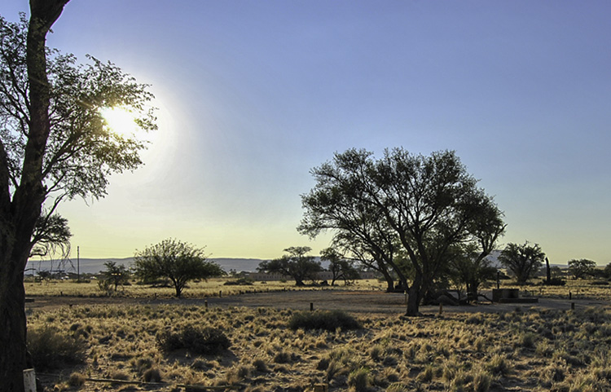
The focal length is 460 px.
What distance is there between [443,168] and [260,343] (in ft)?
53.6

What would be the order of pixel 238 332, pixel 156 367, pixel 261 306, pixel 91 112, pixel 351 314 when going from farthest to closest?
pixel 261 306 > pixel 351 314 > pixel 238 332 > pixel 156 367 > pixel 91 112

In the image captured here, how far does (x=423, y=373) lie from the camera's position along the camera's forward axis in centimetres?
1176

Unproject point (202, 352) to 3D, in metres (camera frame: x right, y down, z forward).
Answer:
(-3.32, 5.04, 14.67)

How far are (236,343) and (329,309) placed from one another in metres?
16.0

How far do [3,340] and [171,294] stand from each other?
4655 centimetres

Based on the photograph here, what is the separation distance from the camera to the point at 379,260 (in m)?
31.2

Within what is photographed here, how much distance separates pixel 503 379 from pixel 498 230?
82.1 ft

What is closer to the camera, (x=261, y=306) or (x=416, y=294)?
(x=416, y=294)

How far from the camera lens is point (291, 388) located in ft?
35.7

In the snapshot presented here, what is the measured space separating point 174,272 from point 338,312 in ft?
115

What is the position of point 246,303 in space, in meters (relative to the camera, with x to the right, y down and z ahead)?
(-5.10, 9.28, 39.31)

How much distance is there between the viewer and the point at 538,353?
14.7 metres

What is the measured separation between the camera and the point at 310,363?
1359 cm

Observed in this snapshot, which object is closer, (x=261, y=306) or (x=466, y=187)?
(x=466, y=187)

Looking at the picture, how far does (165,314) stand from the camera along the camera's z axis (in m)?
26.2

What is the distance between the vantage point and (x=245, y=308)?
31672 millimetres

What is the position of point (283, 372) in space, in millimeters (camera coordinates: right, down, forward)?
(-591, 4843, 12477)

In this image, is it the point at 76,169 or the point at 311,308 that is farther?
the point at 311,308

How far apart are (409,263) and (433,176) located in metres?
22.0

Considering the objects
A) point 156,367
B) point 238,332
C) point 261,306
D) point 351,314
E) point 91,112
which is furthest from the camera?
point 261,306

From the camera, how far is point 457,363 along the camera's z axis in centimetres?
1270

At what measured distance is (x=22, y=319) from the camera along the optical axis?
969 centimetres
